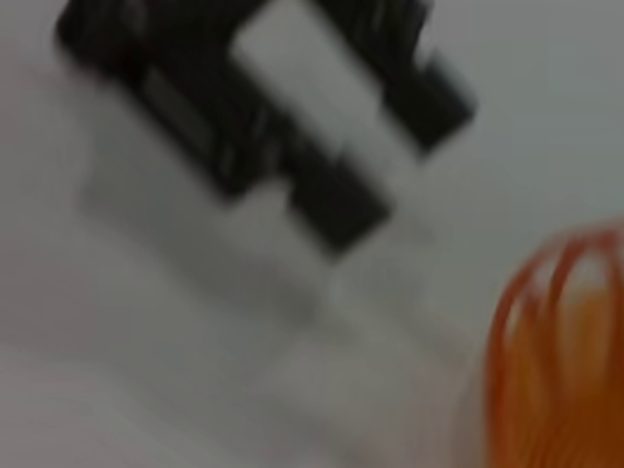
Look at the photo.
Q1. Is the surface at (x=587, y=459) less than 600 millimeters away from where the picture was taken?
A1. yep

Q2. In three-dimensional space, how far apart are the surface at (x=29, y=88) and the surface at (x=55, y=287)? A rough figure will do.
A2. 68 millimeters

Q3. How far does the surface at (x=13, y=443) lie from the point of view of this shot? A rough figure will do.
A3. 312 millimeters

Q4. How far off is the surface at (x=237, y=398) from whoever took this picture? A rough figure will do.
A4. 339 millimeters

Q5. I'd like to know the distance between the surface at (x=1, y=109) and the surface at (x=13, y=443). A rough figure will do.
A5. 102 millimeters

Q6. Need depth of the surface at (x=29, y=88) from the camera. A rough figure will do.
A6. 387 millimeters

